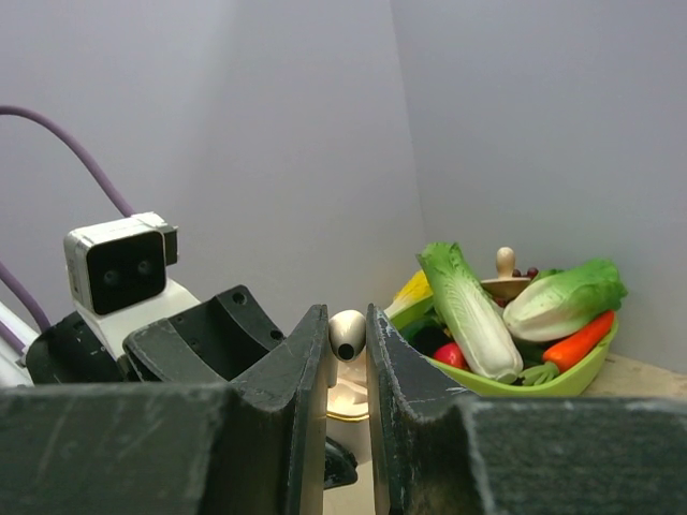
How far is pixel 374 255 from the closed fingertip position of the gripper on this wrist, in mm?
786

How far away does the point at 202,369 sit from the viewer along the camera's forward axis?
196mm

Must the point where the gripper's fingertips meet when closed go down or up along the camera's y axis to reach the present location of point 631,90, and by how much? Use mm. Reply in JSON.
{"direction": "up", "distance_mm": 251}

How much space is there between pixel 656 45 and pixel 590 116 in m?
0.111

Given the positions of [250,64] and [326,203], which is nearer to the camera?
[250,64]

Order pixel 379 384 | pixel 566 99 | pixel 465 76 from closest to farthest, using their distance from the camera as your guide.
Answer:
1. pixel 379 384
2. pixel 566 99
3. pixel 465 76

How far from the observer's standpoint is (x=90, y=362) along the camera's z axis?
0.252 meters

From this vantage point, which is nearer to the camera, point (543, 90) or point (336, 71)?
point (543, 90)

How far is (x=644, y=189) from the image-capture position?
0.585 m

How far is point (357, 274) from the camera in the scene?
91.6 centimetres

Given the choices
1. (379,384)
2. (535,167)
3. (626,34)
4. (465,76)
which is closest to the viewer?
(379,384)

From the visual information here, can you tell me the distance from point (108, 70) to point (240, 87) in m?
0.202

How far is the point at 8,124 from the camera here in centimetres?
57.3

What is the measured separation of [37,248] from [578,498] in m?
0.754

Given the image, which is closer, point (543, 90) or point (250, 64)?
point (543, 90)

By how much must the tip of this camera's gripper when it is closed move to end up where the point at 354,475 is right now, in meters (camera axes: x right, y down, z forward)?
(0.002, 0.064, 0.013)

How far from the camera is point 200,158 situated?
2.330ft

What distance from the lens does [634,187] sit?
59.4 cm

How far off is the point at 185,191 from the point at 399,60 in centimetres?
53.3

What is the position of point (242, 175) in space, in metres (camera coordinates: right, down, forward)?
(-0.196, -0.158, 0.752)

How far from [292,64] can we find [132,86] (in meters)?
0.279

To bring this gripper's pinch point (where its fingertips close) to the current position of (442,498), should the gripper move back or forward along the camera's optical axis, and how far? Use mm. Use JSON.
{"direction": "back", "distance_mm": 108}

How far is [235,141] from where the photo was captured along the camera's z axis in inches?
29.05

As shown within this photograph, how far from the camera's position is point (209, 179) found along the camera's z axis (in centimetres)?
72.3

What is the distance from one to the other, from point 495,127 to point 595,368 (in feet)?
1.424

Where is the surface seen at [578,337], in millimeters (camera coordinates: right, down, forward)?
(320, 104, 594)

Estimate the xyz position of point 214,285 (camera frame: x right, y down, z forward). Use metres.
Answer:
(-0.246, 0.039, 0.752)
